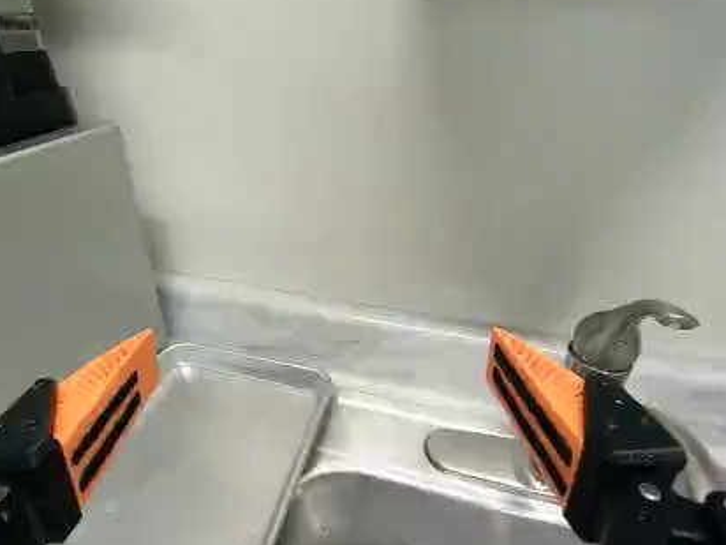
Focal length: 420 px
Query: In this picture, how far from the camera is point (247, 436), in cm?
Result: 44.0
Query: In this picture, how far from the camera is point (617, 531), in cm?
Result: 10.1
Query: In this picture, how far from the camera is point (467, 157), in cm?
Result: 39.9
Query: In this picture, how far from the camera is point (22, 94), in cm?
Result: 29.8
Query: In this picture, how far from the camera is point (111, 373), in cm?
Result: 13.7
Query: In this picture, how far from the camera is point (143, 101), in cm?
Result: 42.3
